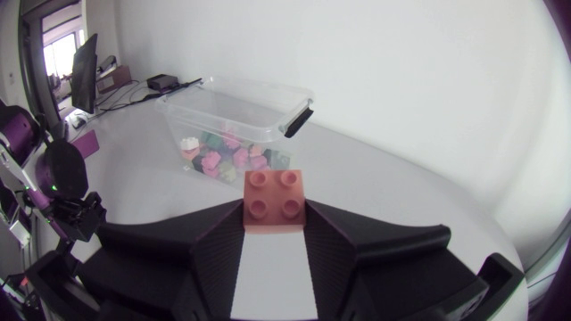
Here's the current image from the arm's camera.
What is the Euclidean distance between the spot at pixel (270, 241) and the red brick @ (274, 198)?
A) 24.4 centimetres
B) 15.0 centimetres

A

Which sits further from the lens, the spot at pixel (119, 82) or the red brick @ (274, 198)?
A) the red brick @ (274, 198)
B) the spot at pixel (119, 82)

B

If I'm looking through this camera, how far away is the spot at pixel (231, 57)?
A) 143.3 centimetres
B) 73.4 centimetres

B

